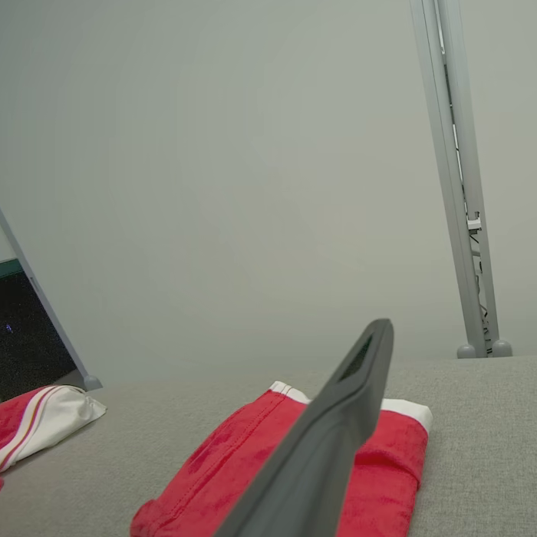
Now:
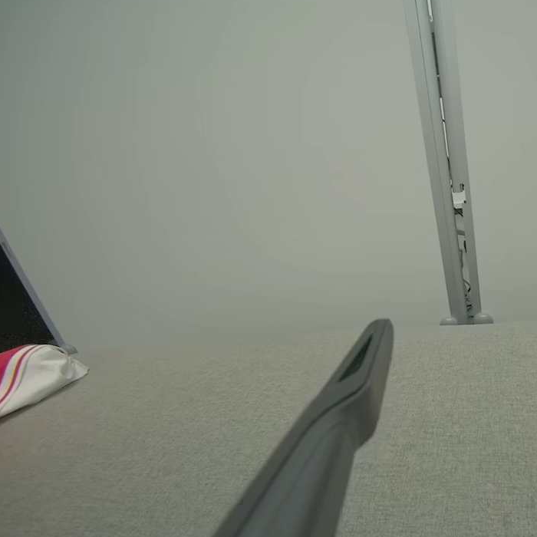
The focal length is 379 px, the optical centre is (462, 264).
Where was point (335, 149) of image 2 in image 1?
[349, 177]
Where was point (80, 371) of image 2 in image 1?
[98, 411]
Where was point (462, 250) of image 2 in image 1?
[478, 273]
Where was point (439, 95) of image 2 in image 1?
[452, 119]
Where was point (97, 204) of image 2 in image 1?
[119, 237]
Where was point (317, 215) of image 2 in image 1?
[332, 244]
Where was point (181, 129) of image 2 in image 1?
[198, 162]
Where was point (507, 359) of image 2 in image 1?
[528, 399]
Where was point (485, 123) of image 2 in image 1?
[498, 147]
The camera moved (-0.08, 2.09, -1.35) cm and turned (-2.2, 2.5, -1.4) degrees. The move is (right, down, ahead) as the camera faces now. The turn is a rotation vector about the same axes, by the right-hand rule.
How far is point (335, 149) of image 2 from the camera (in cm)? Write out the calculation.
Match in image 1: (349, 177)
Lens distortion: small
Without the rotation = (349, 177) rotated by (2.2, -2.5, 1.4) degrees = (332, 157)
Parallax in y = 157 − 149 = 8 px, too small to triangulate
Depth ≈ 67.4 cm
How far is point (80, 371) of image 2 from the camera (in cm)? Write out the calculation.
Match in image 1: (98, 411)
Lens distortion: too large to triangulate
Depth ≈ 45.3 cm
